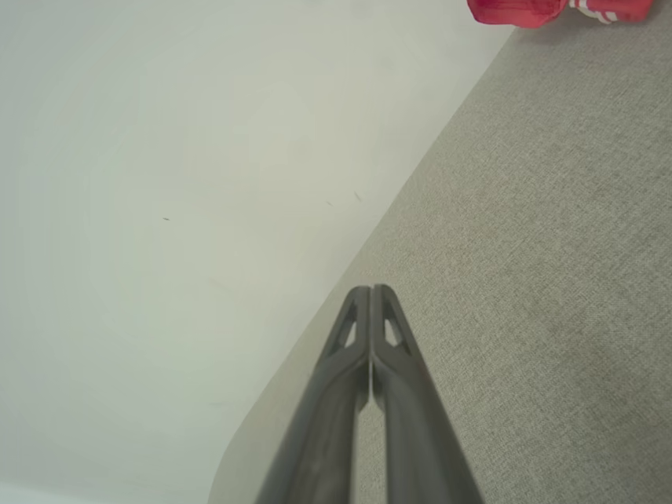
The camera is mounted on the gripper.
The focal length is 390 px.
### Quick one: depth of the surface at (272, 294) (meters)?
0.708m.

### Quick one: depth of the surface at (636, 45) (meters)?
0.209m.

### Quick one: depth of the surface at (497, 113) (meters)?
0.344m.

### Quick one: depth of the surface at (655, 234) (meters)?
0.146m.

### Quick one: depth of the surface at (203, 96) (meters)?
0.569m.

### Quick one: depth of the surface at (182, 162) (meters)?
0.608m.

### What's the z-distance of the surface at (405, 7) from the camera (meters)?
0.511m.

